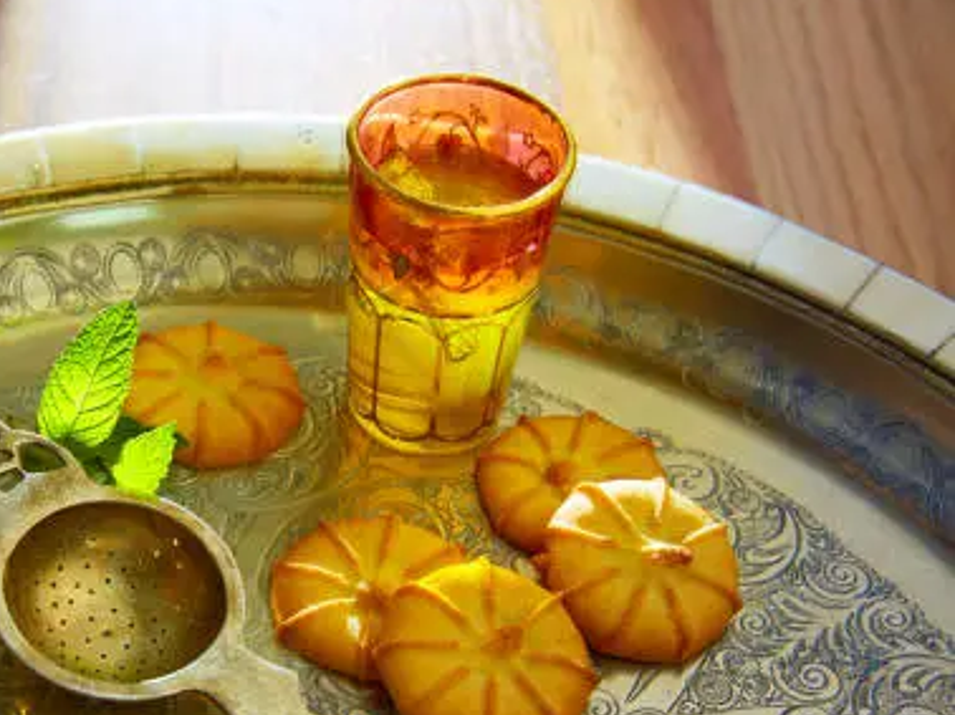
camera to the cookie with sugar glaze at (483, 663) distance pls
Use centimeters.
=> 63.0
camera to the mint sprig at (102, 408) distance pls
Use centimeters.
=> 66.8
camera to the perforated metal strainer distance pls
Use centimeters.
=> 65.2
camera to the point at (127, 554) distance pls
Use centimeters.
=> 65.9
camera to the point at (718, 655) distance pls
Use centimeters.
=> 65.1
